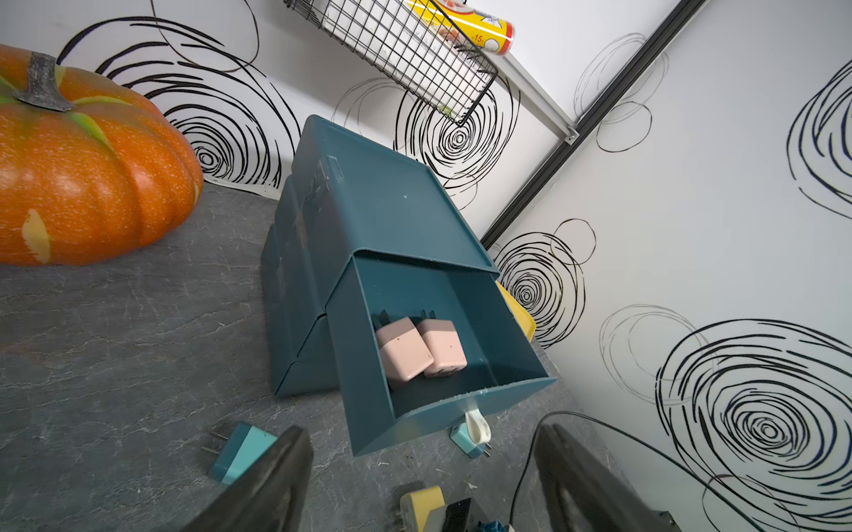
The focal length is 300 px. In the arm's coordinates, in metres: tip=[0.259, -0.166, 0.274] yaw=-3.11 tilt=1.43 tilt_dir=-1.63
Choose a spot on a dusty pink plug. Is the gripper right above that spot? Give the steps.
Dusty pink plug: at (439, 333)
Where the gripper would land: below the picture
Offset right in the picture ≈ 0.077 m
Offset up in the picture ≈ 0.146 m
Picture right, in the arm's axes = (cos(yaw), sin(yaw)) = (cos(-3.11), sin(-3.11)) = (-1.000, -0.032)
Picture up, in the arm's axes = (-sin(yaw), cos(yaw)) = (0.032, -1.000)
Move = offset right * picture right + offset up * picture up = 0.077 * (-1.000, -0.032) + 0.146 * (0.032, -1.000) = (-0.072, -0.148) m
Goal = tip + move = (0.259, -0.166) + (-0.072, -0.148) = (0.187, -0.314) m
Length of the move = sqrt((-0.072)^2 + (-0.148)^2) = 0.165 m
Lined up (within 0.02 m)? 0.165 >= 0.02, so no
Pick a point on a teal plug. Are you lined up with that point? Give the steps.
Teal plug: at (250, 442)
Where the gripper would land: below the picture
Offset right in the picture ≈ -0.032 m
Offset up in the picture ≈ 0.086 m
Picture right, in the arm's axes = (cos(yaw), sin(yaw)) = (cos(-3.11), sin(-3.11)) = (-1.000, -0.032)
Picture up, in the arm's axes = (-sin(yaw), cos(yaw)) = (0.032, -1.000)
Move = offset right * picture right + offset up * picture up = -0.032 * (-1.000, -0.032) + 0.086 * (0.032, -1.000) = (0.035, -0.085) m
Goal = tip + move = (0.259, -0.166) + (0.035, -0.085) = (0.294, -0.251) m
Length of the move = sqrt(0.035^2 + (-0.085)^2) = 0.092 m
Lined up (within 0.02 m)? 0.092 >= 0.02, so no
